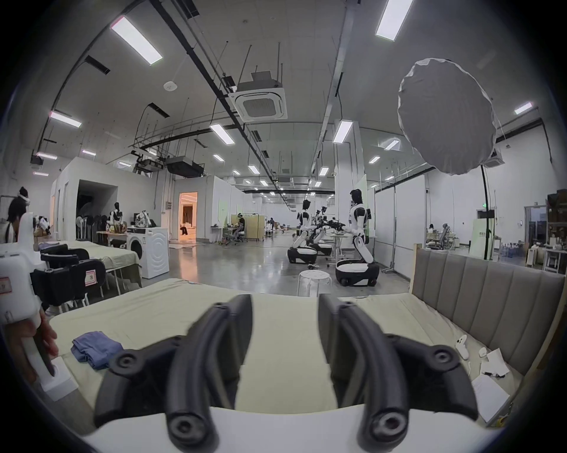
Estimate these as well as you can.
depth check: the point at 258,199 beyond the point at 400,247?
yep
From where this photo was taken, how far away is the point at 304,175 in centimetres? Reply in plain English.
The camera is 926 cm from the point at 304,175.
What's the distance to the point at 389,244 from the camera position in centimetres? Reply in plain English.
The point at 389,244 sits about 323 cm away.
What's the camera's distance to the point at 282,101 in centimetres? Reply in plain English.
263 cm, roughly.
From the camera, how far is the point at 193,107 in centimetres? Reply in plain English.
448 cm, roughly.
need distance the point at 304,175 to the point at 258,199
(Unit: centimetres) Reply in plain English.
300 cm or so.
